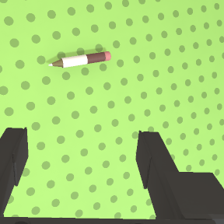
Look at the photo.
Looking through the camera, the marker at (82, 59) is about 0.352 m away.
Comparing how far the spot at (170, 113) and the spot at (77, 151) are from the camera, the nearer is the spot at (77, 151).
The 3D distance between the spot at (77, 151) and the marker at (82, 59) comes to 0.134 m.
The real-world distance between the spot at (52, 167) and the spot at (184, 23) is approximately 0.313 m.
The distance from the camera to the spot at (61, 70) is 0.355 m.
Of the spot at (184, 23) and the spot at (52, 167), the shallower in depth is the spot at (52, 167).
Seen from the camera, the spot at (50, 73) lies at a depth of 0.350 m.
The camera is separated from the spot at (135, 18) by 0.392 m.
